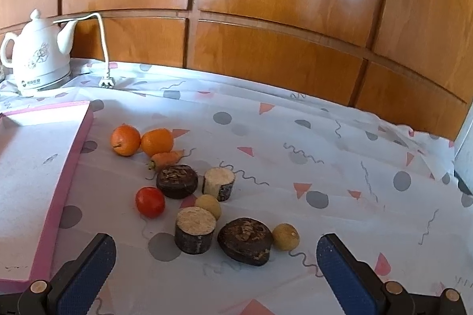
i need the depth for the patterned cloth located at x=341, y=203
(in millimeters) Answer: 279mm
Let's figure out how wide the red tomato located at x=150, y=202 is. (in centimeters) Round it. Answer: 3cm
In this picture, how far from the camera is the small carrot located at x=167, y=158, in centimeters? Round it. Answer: 28cm
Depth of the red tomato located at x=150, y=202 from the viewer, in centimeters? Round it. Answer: 22cm
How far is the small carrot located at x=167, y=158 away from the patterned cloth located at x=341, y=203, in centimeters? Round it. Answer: 22cm
